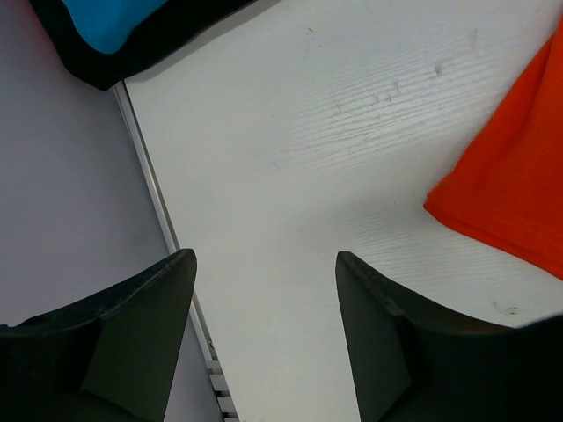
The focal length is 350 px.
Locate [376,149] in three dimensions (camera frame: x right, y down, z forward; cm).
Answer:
(7.8, -5.3, 27.3)

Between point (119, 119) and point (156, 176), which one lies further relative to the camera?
point (119, 119)

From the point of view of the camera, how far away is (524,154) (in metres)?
0.232

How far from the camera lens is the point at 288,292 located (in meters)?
0.331

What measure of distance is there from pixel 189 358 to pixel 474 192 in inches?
13.64

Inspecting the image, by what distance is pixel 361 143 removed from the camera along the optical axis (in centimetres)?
27.7

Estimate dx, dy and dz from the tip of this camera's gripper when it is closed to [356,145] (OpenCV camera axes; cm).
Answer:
(6.9, -7.4, 12.9)

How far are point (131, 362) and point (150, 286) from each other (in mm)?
22

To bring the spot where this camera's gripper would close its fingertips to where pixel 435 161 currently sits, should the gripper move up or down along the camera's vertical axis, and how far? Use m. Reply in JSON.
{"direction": "up", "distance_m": 0.059}

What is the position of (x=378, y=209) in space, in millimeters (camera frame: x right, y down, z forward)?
(83, -6, 283)

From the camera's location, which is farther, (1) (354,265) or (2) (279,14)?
(2) (279,14)

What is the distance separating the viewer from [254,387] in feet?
1.219

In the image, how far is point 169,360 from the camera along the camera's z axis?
115 mm

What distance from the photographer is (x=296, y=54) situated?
28.0cm

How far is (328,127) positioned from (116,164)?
0.799ft

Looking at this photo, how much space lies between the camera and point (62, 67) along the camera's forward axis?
0.347 m

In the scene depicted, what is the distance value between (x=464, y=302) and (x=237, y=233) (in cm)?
20.6

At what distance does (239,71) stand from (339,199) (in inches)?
5.58

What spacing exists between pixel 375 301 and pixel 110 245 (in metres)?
0.331

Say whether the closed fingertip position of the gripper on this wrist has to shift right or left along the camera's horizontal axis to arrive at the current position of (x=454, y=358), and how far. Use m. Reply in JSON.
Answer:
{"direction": "right", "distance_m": 0.032}

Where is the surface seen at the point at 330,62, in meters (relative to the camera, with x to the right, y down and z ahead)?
(0.042, -0.122, 0.272)

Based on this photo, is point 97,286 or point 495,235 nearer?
point 495,235

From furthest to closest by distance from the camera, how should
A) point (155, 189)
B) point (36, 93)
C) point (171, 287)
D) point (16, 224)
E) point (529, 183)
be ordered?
point (155, 189)
point (36, 93)
point (16, 224)
point (529, 183)
point (171, 287)

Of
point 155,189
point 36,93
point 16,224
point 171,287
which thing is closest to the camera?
point 171,287

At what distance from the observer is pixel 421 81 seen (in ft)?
0.824

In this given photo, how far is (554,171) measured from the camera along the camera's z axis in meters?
0.227

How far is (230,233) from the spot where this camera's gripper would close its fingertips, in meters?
0.195
